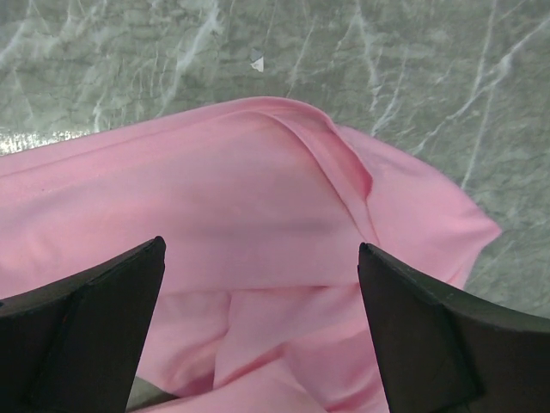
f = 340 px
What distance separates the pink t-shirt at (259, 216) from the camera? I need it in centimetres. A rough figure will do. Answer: 25 cm
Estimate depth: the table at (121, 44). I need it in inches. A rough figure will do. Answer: 8 in
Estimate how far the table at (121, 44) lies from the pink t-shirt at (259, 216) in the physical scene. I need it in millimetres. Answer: 144 mm
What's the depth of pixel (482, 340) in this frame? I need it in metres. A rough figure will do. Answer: 0.06 m
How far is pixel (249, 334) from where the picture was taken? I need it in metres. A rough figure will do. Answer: 0.24 m
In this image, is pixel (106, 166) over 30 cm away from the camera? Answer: no
